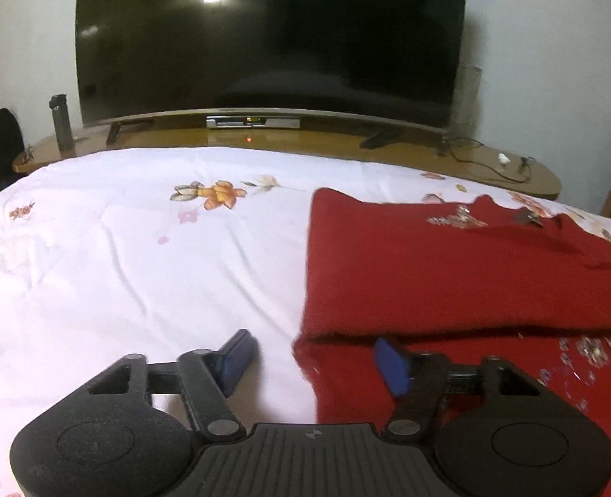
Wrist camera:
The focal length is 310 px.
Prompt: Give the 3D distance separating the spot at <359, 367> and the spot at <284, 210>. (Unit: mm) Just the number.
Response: 162

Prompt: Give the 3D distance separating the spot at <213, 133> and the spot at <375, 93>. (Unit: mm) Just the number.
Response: 442

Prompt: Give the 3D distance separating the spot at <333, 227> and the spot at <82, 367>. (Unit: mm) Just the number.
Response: 176

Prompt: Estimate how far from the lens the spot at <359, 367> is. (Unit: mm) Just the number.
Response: 132

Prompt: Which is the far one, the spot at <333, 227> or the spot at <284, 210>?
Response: spot at <284, 210>

